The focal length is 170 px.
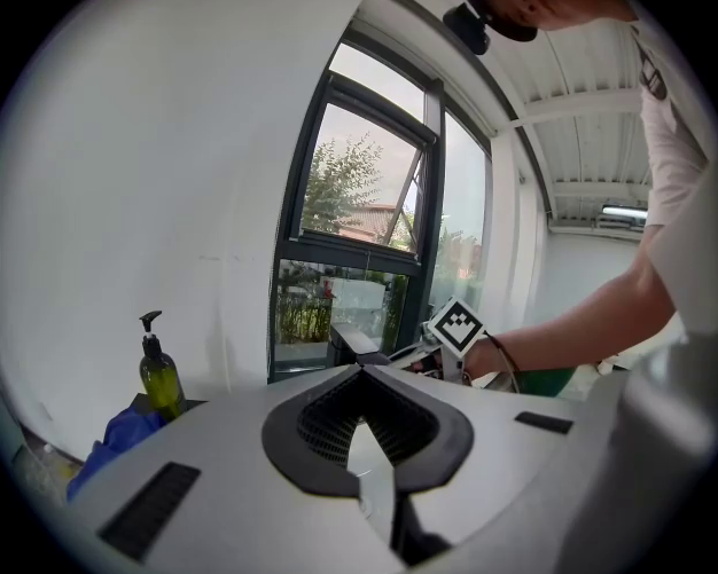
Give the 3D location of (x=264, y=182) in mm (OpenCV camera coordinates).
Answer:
(-199, -219, 304)

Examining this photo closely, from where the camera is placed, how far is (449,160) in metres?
1.067

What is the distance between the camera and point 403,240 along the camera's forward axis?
93.3 cm

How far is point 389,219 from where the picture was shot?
0.870 m

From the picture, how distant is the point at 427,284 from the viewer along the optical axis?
92.2 centimetres

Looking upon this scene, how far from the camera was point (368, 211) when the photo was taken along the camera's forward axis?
0.805 m

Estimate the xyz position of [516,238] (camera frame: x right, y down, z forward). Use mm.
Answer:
(1330, -401, 1132)

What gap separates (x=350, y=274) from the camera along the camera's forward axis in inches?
33.93

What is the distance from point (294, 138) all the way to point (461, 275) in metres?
1.507

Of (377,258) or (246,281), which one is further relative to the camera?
(377,258)

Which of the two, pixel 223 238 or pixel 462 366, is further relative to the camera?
pixel 223 238

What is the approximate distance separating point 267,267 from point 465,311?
37.2 centimetres

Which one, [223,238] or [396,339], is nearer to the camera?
[223,238]

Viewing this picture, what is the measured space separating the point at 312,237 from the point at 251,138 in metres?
0.393

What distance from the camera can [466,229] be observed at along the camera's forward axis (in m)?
1.296

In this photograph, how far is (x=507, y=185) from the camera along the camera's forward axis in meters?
1.085

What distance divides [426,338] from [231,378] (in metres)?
0.443
